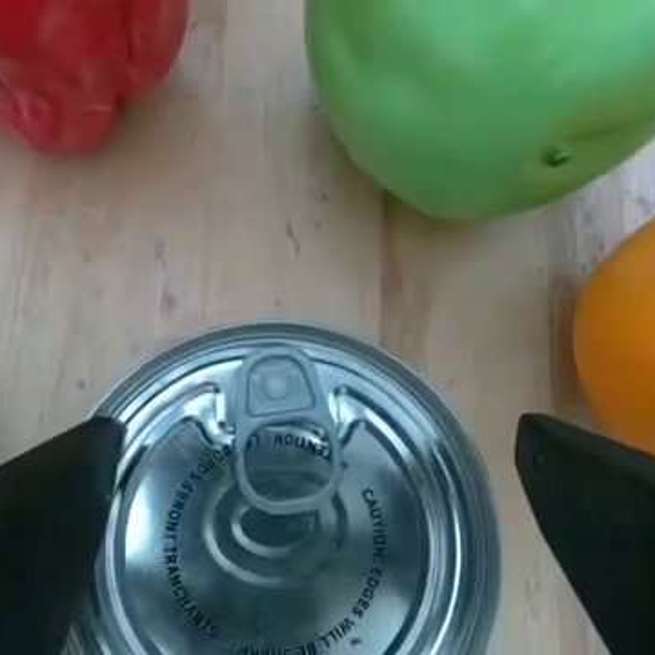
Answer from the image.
- To bring the red pepper seen at <22, 57> toward the green apple seen at <512, 91>, should the gripper drag it leftward in the image?
- No
- If the green apple seen at <512, 91>'s image x-coordinate (increasing rightward) were mistakenly reported using the red pepper seen at <22, 57>'s, would the value be too large or too small?
- Too small
- Compared with the small silver can seen at <275, 501>, does the green apple seen at <512, 91> have more room between it and the photo's top edge?
- No
- A curtain is lowered over the photo from its top edge. Which of the small silver can seen at <275, 501> or the red pepper seen at <22, 57> gets covered first?
- The red pepper
